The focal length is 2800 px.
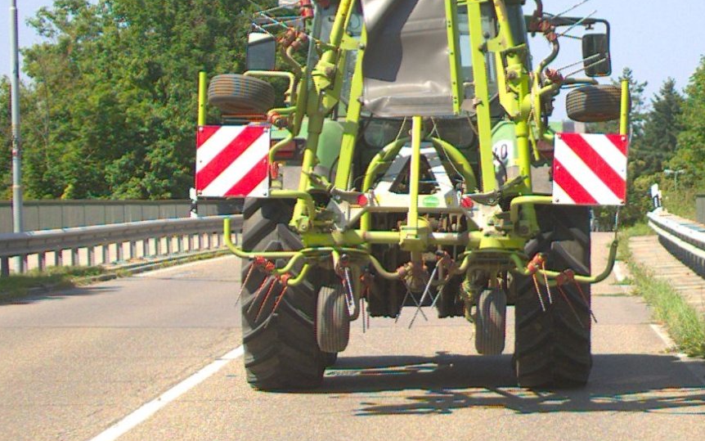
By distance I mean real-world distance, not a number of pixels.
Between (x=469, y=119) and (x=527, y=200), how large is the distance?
6.24 feet

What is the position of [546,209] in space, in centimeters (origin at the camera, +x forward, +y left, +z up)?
(1639, -114, 6)

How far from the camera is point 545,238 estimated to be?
53.8 ft

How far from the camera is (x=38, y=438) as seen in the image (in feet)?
49.6

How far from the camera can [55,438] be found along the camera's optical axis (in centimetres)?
1494

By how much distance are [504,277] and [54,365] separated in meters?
3.80

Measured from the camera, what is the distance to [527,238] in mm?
16387

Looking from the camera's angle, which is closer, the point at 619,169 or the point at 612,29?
the point at 619,169

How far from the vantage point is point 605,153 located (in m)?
15.7

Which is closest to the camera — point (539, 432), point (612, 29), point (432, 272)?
point (539, 432)

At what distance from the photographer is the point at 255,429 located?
1546 centimetres

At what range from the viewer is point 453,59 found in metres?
15.9

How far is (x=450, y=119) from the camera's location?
18.1 metres

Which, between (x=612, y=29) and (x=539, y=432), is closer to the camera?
(x=539, y=432)

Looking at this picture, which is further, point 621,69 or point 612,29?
point 612,29

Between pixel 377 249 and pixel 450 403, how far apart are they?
4.08 feet

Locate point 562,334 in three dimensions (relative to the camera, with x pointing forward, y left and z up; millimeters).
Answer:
(17828, -1339, -721)

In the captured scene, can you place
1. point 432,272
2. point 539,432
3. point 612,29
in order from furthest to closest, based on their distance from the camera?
point 612,29
point 432,272
point 539,432

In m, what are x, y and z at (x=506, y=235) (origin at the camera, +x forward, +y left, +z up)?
(16.39, -0.90, -0.09)

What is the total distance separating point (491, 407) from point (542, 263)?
1008 mm

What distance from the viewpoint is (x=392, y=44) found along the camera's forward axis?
15.9 metres

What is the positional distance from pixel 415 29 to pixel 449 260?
8.76 ft

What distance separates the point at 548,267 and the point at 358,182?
126cm
